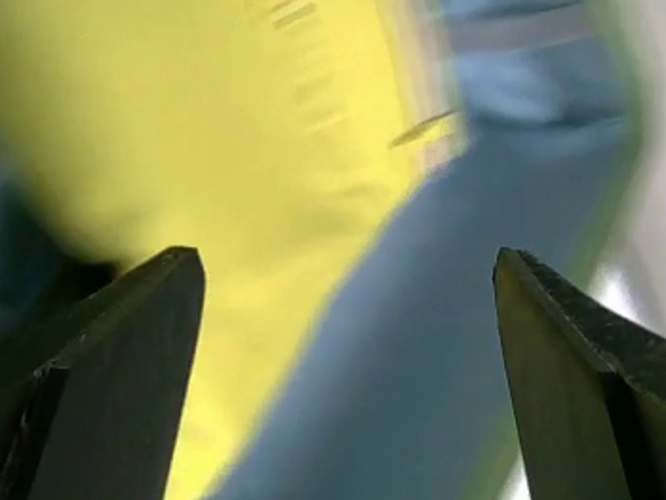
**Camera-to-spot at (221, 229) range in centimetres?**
Depth: 28.6cm.

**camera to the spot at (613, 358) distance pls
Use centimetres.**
Estimated at 8.9cm.

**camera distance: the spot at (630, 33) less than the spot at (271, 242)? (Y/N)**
N

